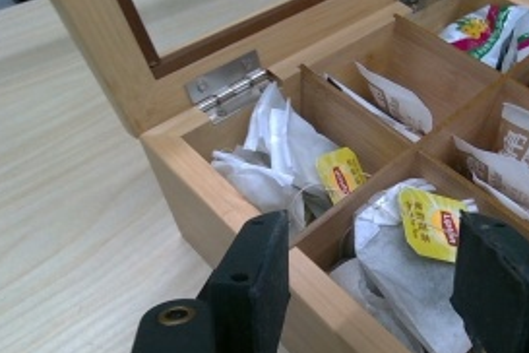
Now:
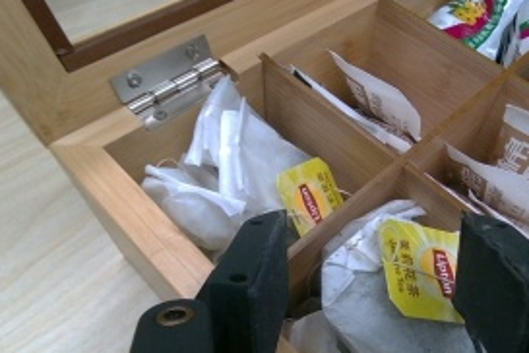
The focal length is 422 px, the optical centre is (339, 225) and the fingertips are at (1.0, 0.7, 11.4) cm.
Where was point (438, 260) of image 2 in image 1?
[445, 218]
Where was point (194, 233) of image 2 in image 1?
[253, 202]
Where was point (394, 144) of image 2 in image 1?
[409, 136]
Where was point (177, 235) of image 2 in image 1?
[241, 201]
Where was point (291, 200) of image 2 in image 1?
[327, 178]
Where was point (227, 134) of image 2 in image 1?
[275, 127]
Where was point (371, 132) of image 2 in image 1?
[390, 125]
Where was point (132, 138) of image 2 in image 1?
[202, 130]
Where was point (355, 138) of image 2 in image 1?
[378, 130]
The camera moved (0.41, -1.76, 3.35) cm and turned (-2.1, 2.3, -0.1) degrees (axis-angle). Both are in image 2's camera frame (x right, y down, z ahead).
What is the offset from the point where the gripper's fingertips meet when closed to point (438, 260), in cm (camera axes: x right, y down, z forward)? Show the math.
In image 1: (445, 218)
Lens distortion: small
Without the rotation = (445, 218) rotated by (2.1, -2.3, 0.1) degrees = (427, 203)
Parallax in y = 203 - 260 = -57 px
Pixels from centre = 203 - 225 = -22 px
Depth = (focal length * move down - pixels from centre * move ahead) / parallax = (422 * (-1.76) - (-22) * 3.35) / (-57) = (-742.72 - (-73.7)) / (-57) = -669.02 / (-57) = 11.7 cm
Right of the camera = (x - centre x) * depth / focal length = (438 - 339) * 11.7 / 422 = 2.7 cm
Down from the camera = (y - centre y) * depth / focal length = (260 - 225) * 11.7 / 422 = 1.0 cm
From the fingertips = (right, down, depth) - fingertips = (2.7, 1.0, 11.7) - (1.0, 0.7, 11.4) = (1.7, 0.3, 0.3) cm
Would closing now pinch that exact spot? yes
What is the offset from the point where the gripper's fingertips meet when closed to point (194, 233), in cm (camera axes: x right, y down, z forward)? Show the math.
In image 1: (253, 202)
Lens distortion: small
Without the rotation = (253, 202) rotated by (2.1, -2.3, 0.1) degrees = (235, 186)
Parallax in y = 186 - 233 = -47 px
Pixels from centre = 186 - 225 = -39 px
Depth = (focal length * move down - pixels from centre * move ahead) / parallax = (422 * (-1.76) - (-39) * 3.35) / (-47) = (-742.72 - (-130.65)) / (-47) = -612.07 / (-47) = 13.0 cm
Right of the camera = (x - centre x) * depth / focal length = (194 - 339) * 13.0 / 422 = -4.5 cm
Down from the camera = (y - centre y) * depth / focal length = (233 - 225) * 13.0 / 422 = 0.2 cm
From the fingertips = (right, down, depth) - fingertips = (-4.5, 0.2, 13.0) - (1.0, 0.7, 11.4) = (-5.5, -0.5, 1.6) cm
Would closing now pinch that exact spot? no
